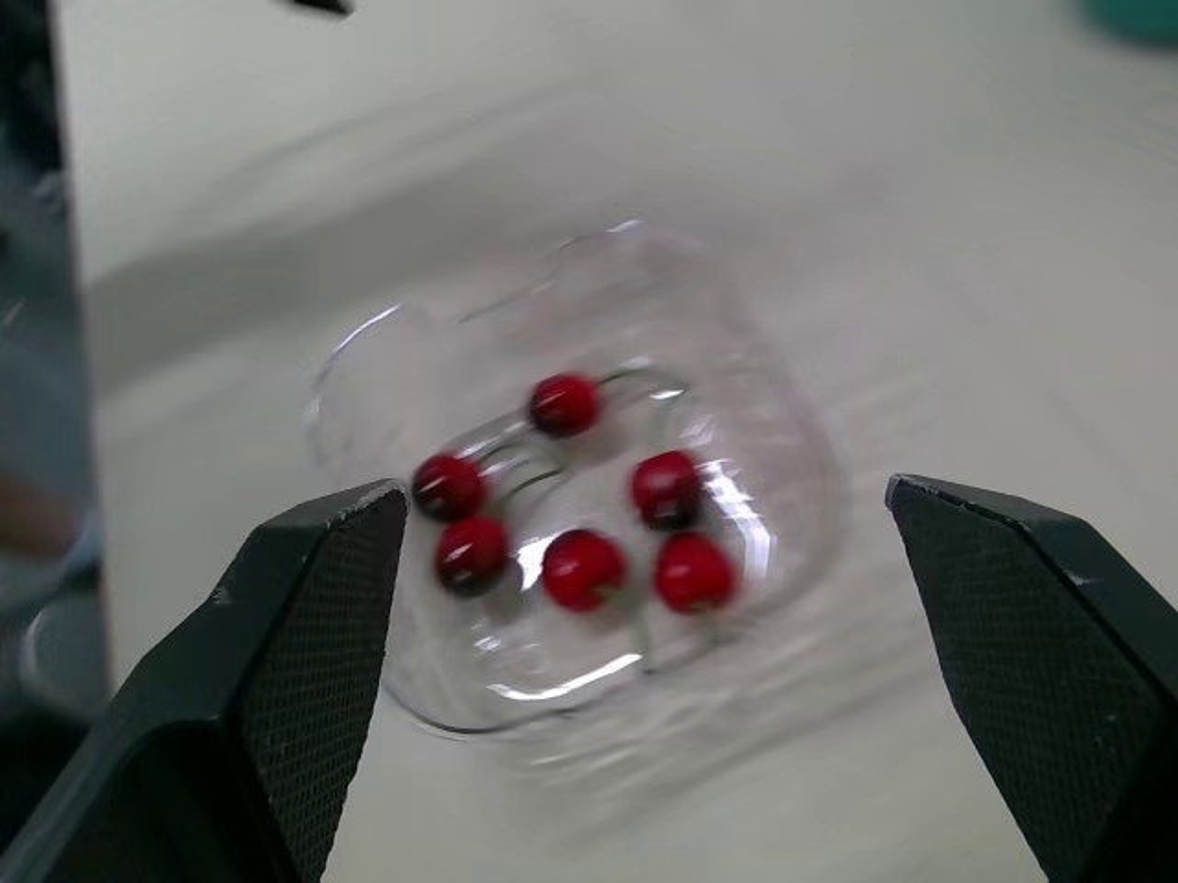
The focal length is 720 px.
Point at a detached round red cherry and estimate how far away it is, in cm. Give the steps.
Position in the image: (565, 403)
Endpoints: (529, 405), (599, 405)
Size in the image = 599 - 529 = 70 px
True size ≈ 2.9 cm
Distance = focal length * true size / size in the image = 720 * 2.9 / 70 = 29.8 cm
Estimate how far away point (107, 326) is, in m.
0.390
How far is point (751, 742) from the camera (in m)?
0.244
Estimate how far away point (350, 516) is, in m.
0.081
